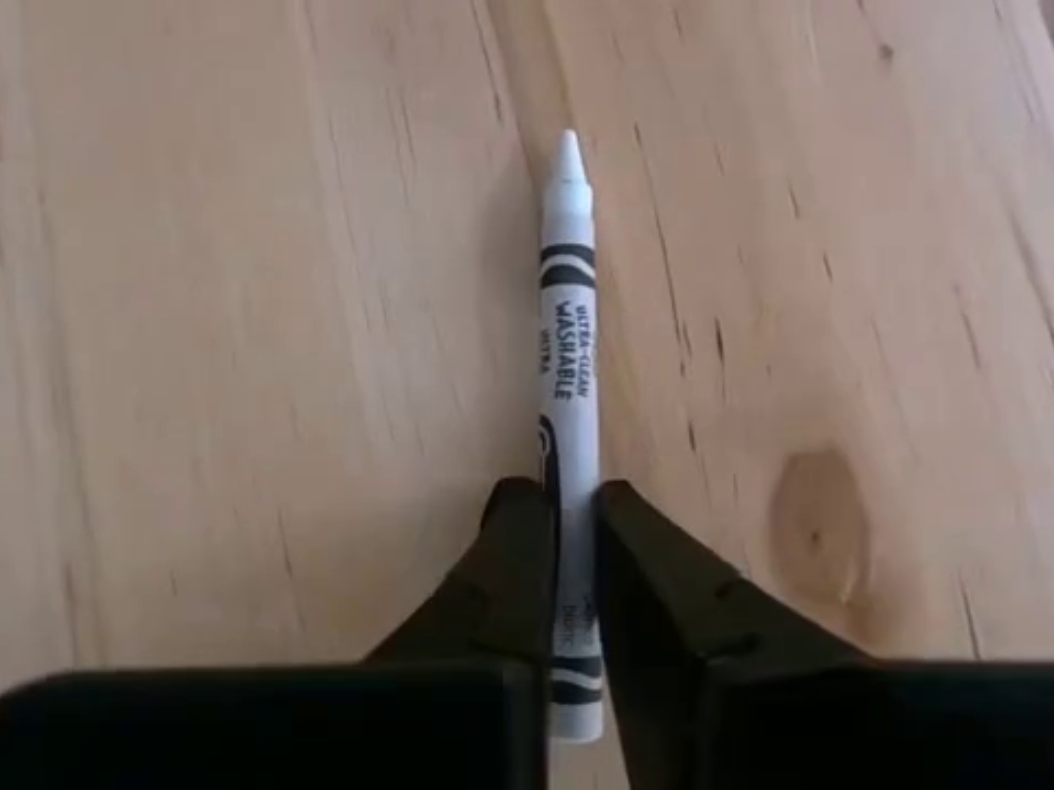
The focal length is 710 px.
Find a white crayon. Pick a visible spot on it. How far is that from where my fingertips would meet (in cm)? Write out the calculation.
Where the fingertips would meet: at (585, 515), depth ≈ 10.9 cm
White crayon: at (565, 308), depth ≈ 9.8 cm
Ahead = object depth − fingertip depth = 9.8 − 10.9 = -1.1 cm
Right of the fingertips ≈ -0.4 cm
Down from the fingertips ≈ -3.0 cm
Straight-line distance = √(ahead² + right² + down²) = √((-1.1)² + (-0.4)² + (-3.0)²) = 3.2 cm
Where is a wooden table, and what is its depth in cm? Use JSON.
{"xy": [196, 330], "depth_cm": 9.9}
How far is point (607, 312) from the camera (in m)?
0.103
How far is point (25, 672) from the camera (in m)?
0.093
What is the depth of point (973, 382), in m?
0.105
